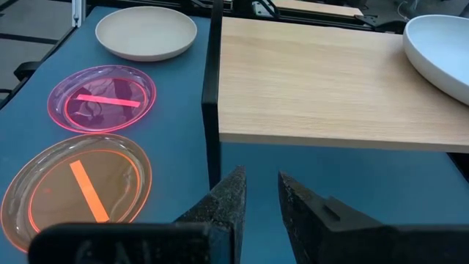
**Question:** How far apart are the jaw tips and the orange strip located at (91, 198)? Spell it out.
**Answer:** Two hundred fifty-four millimetres

